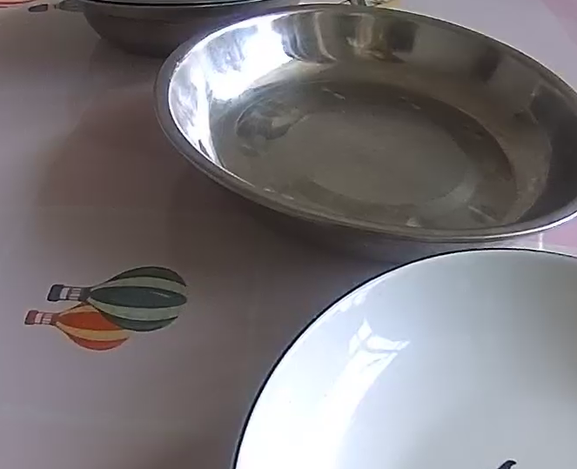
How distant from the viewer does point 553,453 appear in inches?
6.62

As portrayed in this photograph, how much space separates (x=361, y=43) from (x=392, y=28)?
1.9 cm

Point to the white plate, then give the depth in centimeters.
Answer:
[499,391], 17.9 centimeters

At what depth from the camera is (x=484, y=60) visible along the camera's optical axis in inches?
12.84

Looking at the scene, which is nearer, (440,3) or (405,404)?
(405,404)

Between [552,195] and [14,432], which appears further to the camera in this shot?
[552,195]

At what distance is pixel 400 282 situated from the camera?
181mm

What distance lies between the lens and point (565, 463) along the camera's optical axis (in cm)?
16.6

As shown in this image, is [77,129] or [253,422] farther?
[77,129]

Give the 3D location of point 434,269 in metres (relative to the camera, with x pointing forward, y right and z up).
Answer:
(0.185, 0.042, -0.010)

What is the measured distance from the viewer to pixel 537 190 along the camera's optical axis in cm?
27.5

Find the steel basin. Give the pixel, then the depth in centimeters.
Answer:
[385,130], 31.4 centimeters

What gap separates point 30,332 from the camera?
21.0cm

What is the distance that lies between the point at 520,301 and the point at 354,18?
20.3 centimetres

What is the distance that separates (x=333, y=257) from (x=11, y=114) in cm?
19.1

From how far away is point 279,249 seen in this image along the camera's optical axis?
0.247 meters

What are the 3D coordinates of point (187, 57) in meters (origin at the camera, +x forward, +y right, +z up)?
(0.288, -0.047, 0.082)

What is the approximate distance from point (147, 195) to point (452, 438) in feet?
0.530

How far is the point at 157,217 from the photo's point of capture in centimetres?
25.8
